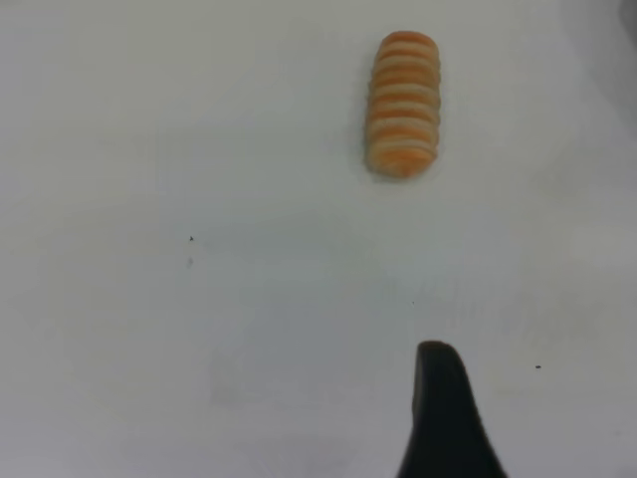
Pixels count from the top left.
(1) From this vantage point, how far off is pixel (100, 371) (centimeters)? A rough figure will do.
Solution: 47 cm.
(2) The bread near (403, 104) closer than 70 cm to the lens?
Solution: Yes.
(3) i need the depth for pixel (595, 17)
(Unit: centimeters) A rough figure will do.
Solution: 63 cm.
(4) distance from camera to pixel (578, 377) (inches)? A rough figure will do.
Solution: 19 in.
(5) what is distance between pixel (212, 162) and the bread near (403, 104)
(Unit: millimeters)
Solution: 178 mm.
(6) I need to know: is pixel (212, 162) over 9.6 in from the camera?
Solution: Yes.
